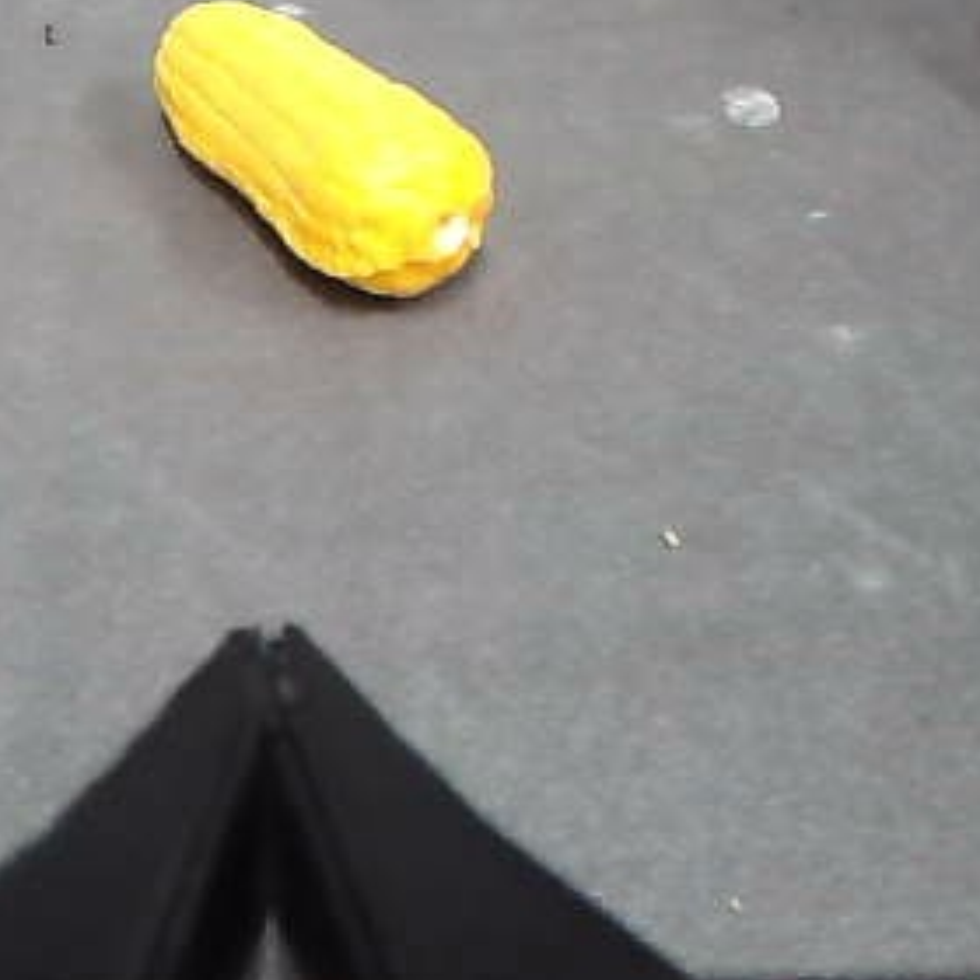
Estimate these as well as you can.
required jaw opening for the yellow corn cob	4.6 centimetres
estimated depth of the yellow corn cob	35.9 centimetres
